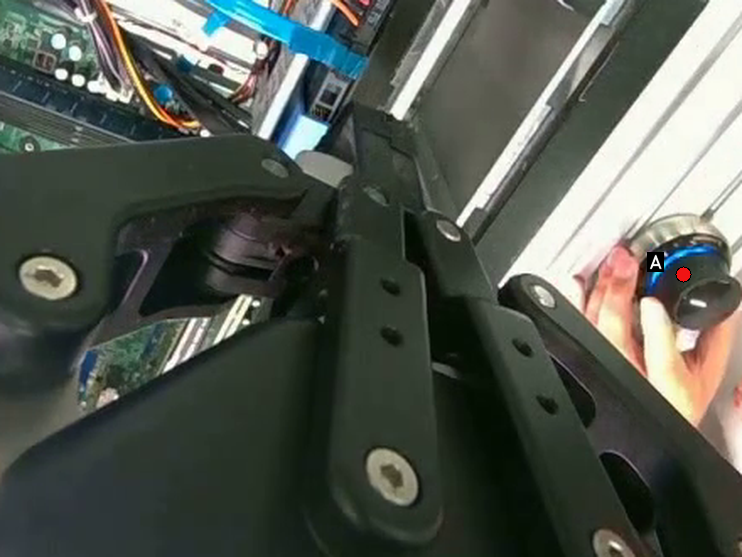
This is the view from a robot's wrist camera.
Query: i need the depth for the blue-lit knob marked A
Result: roughly 438 mm
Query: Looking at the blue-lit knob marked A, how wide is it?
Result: roughly 67 mm
